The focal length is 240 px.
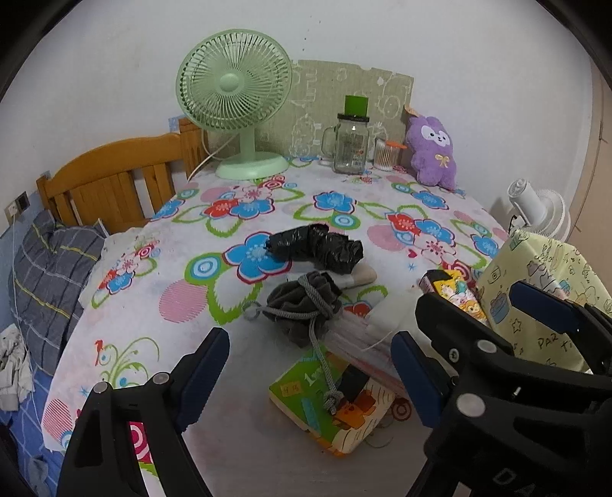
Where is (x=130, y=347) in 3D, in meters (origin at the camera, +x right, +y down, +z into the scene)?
(-0.169, 0.076, 0.166)

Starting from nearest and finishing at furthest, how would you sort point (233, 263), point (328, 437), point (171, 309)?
point (328, 437)
point (171, 309)
point (233, 263)

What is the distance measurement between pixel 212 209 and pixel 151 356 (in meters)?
0.263

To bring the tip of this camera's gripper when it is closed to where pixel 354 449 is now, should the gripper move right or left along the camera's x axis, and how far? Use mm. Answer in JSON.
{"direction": "right", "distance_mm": 31}

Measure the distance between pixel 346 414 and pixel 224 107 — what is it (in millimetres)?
454

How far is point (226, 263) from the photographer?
0.855 feet

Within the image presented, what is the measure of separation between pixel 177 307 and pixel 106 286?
127 millimetres

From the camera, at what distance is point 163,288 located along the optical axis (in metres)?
0.225

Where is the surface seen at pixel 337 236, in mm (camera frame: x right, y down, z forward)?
(31, -33, 248)

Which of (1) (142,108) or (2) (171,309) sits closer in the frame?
(2) (171,309)

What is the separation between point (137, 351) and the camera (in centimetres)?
16.5

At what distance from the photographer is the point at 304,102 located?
1.650 ft

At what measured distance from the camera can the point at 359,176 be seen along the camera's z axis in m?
0.501

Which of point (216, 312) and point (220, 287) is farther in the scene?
point (220, 287)

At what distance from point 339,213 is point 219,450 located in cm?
33.6

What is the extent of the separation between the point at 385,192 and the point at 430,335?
0.404m

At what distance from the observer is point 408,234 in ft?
1.059

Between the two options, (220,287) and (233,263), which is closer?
(220,287)

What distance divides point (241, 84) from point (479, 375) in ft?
1.469

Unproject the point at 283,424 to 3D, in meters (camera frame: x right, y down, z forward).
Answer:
(-0.017, 0.110, 0.137)

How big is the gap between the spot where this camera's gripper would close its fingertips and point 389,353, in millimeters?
63

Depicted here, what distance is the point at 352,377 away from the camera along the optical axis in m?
0.145

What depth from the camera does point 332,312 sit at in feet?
0.596

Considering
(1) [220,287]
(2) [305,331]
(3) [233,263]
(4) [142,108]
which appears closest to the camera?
(2) [305,331]

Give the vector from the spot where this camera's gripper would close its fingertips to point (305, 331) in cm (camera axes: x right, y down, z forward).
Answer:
(-0.2, 1.4, 4.3)

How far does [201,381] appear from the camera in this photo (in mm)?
78

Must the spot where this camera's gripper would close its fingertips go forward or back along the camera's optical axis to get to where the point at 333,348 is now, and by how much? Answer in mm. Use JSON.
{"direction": "forward", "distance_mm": 32}
